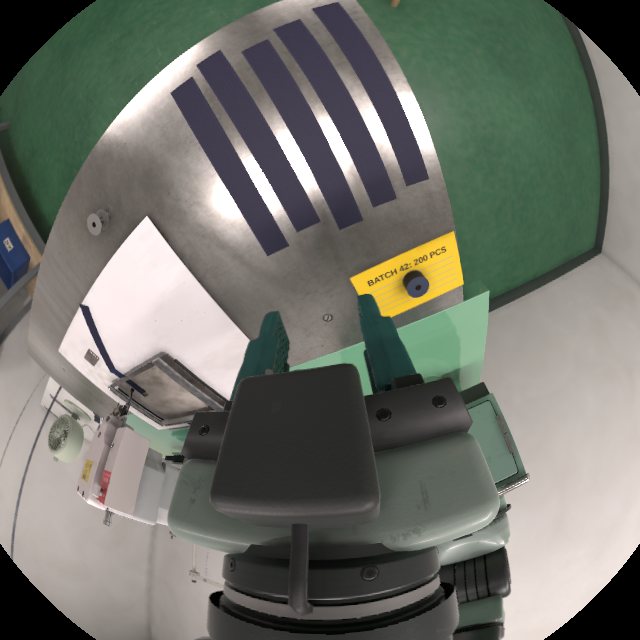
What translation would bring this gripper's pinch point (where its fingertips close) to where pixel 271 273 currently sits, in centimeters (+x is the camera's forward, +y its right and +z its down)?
(8.3, -5.2, -4.9)

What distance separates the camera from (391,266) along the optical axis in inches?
9.39

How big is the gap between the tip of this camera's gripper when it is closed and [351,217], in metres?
0.110

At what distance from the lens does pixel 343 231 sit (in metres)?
0.215

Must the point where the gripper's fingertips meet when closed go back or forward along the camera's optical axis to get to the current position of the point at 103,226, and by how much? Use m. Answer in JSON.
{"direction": "forward", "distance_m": 0.020}

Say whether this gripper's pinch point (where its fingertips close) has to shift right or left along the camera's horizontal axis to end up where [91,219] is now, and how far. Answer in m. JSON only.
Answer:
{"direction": "left", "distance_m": 0.257}

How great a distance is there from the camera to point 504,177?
77.4 centimetres

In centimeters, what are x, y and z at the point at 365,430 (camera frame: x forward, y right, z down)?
(4.0, 0.9, 2.1)

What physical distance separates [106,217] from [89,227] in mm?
25

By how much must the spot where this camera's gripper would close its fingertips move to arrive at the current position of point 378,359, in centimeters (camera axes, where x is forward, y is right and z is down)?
(-6.1, 2.4, 1.7)

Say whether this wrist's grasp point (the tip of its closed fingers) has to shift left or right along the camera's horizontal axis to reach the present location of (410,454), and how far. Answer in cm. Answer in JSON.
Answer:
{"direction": "right", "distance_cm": 2.2}

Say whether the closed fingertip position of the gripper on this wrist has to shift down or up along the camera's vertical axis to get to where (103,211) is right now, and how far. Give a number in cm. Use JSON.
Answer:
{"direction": "up", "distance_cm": 12.4}

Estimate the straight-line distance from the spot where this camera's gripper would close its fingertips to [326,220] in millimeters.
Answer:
106

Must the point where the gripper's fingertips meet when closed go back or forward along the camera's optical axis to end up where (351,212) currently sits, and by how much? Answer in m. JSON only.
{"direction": "forward", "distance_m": 0.043}

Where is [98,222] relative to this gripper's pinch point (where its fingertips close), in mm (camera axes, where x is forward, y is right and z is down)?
(3, -246, -108)

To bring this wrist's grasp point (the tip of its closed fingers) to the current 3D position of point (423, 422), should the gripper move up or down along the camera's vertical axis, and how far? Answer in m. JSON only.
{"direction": "down", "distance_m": 0.029}

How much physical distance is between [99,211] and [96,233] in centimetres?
2.7

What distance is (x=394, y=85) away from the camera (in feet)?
0.398

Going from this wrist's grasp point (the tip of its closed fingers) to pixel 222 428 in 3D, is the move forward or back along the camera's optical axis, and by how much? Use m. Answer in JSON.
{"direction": "back", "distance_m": 0.088}

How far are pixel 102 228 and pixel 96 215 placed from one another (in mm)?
28
